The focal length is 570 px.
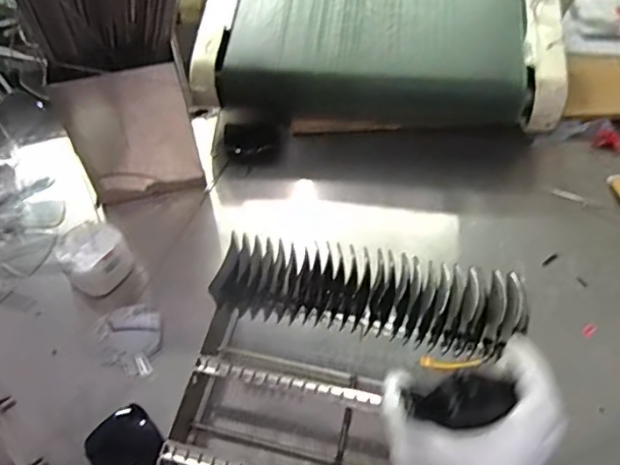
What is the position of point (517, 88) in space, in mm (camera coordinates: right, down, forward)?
(267, -186, 758)

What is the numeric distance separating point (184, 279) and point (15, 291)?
8.32 inches

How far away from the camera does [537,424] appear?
33.0 centimetres

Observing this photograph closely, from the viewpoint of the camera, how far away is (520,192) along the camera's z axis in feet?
2.527

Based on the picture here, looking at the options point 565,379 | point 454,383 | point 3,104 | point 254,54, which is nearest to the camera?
point 454,383

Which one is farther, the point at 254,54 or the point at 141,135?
the point at 254,54

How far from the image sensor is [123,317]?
718 millimetres

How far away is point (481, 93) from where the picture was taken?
76.8cm

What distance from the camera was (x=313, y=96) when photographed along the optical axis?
81.5 centimetres

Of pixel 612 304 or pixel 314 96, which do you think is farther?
pixel 314 96

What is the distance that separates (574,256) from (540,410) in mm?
418

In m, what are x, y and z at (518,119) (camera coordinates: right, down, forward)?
(0.279, -0.151, 0.790)

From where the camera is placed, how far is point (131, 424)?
1.904 ft

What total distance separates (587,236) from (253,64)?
48.4 centimetres

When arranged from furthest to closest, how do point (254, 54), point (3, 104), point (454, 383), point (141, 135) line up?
point (3, 104) → point (254, 54) → point (141, 135) → point (454, 383)

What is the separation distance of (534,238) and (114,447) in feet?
1.764

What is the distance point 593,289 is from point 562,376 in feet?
0.387

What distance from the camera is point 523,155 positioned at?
80.9 centimetres

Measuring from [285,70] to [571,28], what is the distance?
0.499 meters

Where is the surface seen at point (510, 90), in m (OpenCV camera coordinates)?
(0.259, -0.184, 0.761)

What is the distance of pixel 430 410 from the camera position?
33.2 centimetres

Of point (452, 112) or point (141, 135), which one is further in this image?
point (452, 112)

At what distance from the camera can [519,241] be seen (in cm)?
72.0
